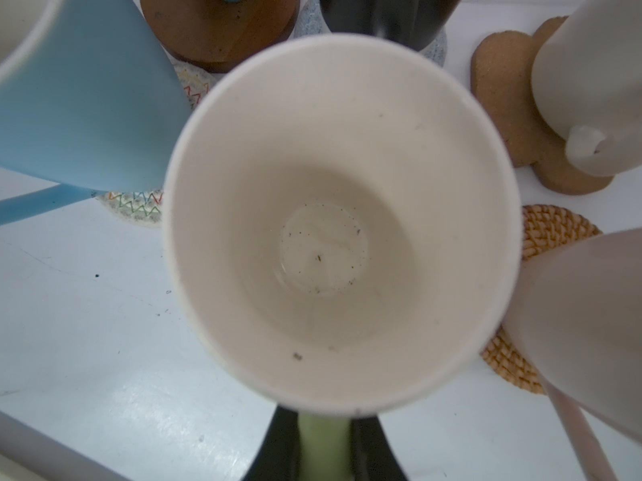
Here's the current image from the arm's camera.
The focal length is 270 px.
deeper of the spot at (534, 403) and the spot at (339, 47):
spot at (534, 403)
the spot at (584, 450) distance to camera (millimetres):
116
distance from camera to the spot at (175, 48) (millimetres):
175
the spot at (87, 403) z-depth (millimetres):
163
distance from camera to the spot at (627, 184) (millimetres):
178
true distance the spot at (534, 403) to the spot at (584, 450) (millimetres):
54
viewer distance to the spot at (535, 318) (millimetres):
132
